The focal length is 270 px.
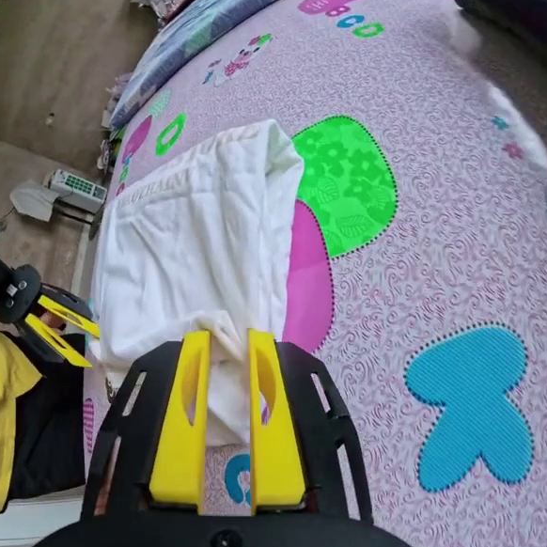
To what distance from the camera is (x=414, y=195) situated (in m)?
0.179

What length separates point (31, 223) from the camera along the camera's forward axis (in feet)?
8.105

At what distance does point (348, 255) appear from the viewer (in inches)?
7.60

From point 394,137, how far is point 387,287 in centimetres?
12.8

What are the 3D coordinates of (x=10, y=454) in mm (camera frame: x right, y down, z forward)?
(-501, 320, 253)

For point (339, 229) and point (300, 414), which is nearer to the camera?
point (300, 414)

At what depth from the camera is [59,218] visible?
280.1 cm

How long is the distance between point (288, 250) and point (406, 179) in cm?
10.7

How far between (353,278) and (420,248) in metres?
0.050

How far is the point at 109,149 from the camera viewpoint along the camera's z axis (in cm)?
293.8

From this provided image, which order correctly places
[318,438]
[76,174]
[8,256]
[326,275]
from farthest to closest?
[76,174], [8,256], [326,275], [318,438]

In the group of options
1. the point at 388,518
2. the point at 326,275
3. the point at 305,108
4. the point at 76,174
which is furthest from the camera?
the point at 76,174

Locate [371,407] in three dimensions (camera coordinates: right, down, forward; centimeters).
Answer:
(6.5, 7.9, 14.8)

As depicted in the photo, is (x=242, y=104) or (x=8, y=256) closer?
(x=242, y=104)

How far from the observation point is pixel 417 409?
0.133 m

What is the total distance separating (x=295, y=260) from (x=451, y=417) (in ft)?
0.511

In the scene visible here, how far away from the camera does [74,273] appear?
2824 millimetres

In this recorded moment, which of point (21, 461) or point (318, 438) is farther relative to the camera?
point (21, 461)

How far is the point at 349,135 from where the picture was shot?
0.745 feet

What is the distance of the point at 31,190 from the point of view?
2.277 meters

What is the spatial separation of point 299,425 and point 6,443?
60.2cm

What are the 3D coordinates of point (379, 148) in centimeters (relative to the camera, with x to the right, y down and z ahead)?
(8.9, -10.5, 20.6)

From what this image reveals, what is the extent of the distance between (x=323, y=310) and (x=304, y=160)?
0.145 meters
